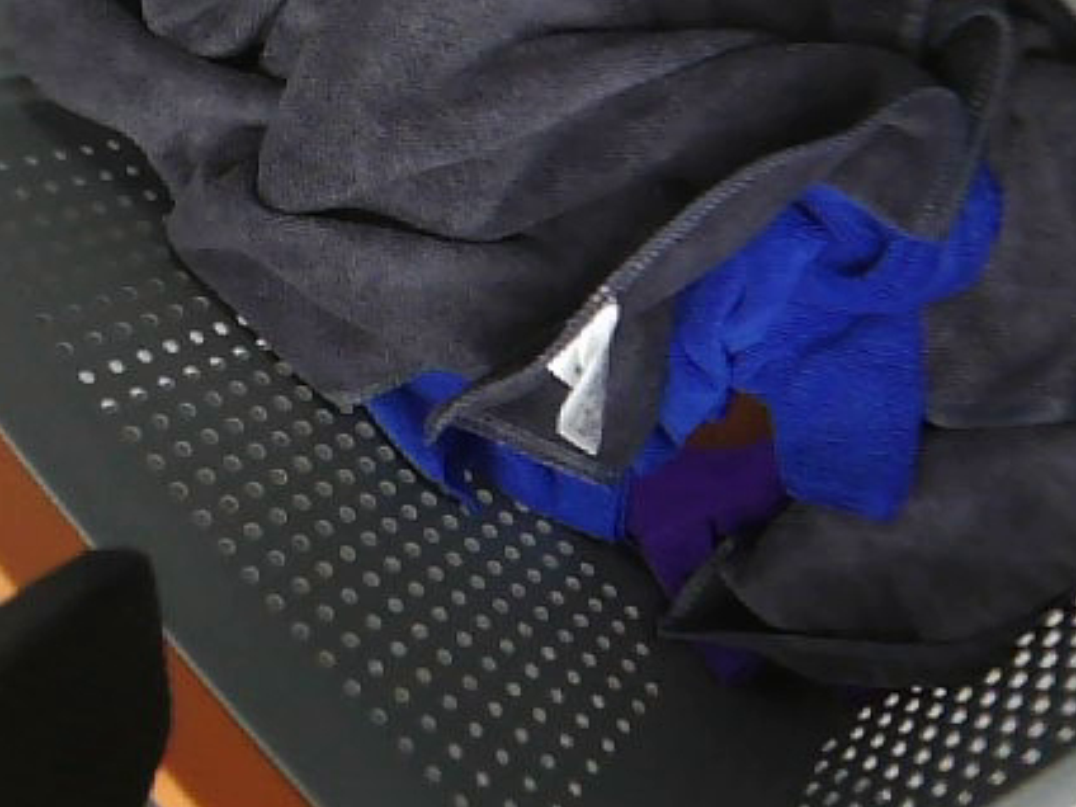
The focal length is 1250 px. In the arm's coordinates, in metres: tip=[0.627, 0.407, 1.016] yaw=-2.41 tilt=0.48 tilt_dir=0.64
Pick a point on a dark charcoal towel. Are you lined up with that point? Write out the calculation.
Dark charcoal towel: pixel (541, 85)
Where the gripper would land: (1044, 209)
Offset right in the image ~ -0.122 m
Offset up in the image ~ 0.021 m
Image right, in the arm's axes = (cos(yaw), sin(yaw)) = (cos(-2.41), sin(-2.41)) = (-0.744, -0.668)
Image up, in the arm's axes = (-sin(yaw), cos(yaw)) = (0.668, -0.744)
Move = offset right * image right + offset up * image up = -0.122 * (-0.744, -0.668) + 0.021 * (0.668, -0.744) = (0.105, 0.066) m
Goal = tip + move = (0.627, 0.407) + (0.105, 0.066) = (0.732, 0.473) m
Length of the move = sqrt(0.105**2 + 0.066**2) = 0.124 m
Lined up (within 0.02 m)? 0.124 >= 0.02, so no
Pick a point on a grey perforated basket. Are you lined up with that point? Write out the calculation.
Grey perforated basket: pixel (310, 567)
Where the gripper would land: (1044, 209)
Offset right in the image ~ -0.180 m
Offset up in the image ~ -0.117 m
Image right, in the arm's axes = (cos(yaw), sin(yaw)) = (cos(-2.41), sin(-2.41)) = (-0.744, -0.668)
Image up, in the arm's axes = (-sin(yaw), cos(yaw)) = (0.668, -0.744)
Move = offset right * image right + offset up * image up = -0.180 * (-0.744, -0.668) + (-0.117) * (0.668, -0.744) = (0.056, 0.207) m
Goal = tip + move = (0.627, 0.407) + (0.056, 0.207) = (0.683, 0.614) m
Length of the move = sqrt(0.056**2 + 0.207**2) = 0.214 m
Lined up (within 0.02 m)? 0.214 >= 0.02, so no
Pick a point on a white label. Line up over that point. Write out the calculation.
White label: pixel (584, 379)
Where the gripper would land: (1044, 209)
Offset right in the image ~ -0.097 m
Offset up in the image ~ -0.046 m
Image right, in the arm's axes = (cos(yaw), sin(yaw)) = (cos(-2.41), sin(-2.41)) = (-0.744, -0.668)
Image up, in the arm's axes = (-sin(yaw), cos(yaw)) = (0.668, -0.744)
Move = offset right * image right + offset up * image up = -0.097 * (-0.744, -0.668) + (-0.046) * (0.668, -0.744) = (0.041, 0.099) m
Goal = tip + move = (0.627, 0.407) + (0.041, 0.099) = (0.668, 0.506) m
Length of the move = sqrt(0.041**2 + 0.099**2) = 0.107 m
Lined up before the move (within 0.02 m)? 0.107 >= 0.02, so no
